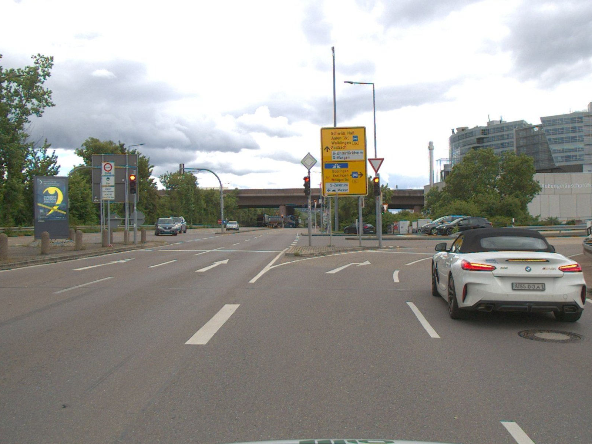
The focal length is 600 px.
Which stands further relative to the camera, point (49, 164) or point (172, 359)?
point (49, 164)

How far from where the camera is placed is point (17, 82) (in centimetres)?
4834

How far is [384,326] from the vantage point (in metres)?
8.28

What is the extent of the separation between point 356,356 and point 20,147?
47.4m

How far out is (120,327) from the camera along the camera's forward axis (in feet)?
26.2

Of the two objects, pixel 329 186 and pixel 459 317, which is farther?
pixel 329 186

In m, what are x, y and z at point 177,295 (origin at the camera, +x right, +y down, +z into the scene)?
(-2.17, 1.28, 11.05)

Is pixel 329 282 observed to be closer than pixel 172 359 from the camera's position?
No

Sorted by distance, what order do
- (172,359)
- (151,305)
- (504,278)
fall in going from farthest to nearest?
1. (151,305)
2. (504,278)
3. (172,359)

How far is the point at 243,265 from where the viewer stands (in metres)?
18.2

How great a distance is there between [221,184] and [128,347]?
53.4m

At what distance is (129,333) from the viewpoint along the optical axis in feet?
25.0

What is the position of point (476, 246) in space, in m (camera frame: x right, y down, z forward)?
(2.70, 0.36, 8.89)

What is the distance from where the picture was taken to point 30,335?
24.7 ft

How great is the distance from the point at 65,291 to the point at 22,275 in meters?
4.01

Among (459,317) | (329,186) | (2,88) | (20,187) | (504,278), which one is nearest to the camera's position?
(504,278)

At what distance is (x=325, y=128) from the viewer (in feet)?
96.6

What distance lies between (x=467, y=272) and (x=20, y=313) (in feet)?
21.5

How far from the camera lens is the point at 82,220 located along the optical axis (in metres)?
66.4

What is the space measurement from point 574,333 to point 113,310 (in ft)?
22.0

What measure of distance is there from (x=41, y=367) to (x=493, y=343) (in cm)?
506

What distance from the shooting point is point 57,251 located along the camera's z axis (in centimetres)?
2243

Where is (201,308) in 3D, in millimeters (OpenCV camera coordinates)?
(-1490, 1300, 9549)
